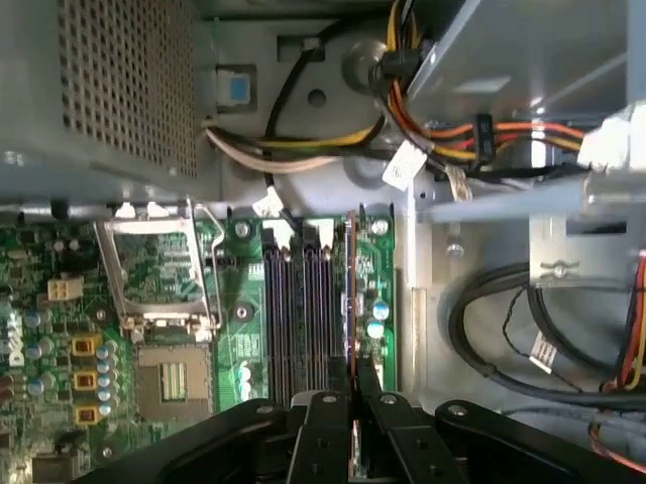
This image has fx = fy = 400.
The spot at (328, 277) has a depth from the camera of 20.5cm.
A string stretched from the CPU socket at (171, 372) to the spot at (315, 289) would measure 8.9cm.
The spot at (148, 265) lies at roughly 20.9cm from the camera.
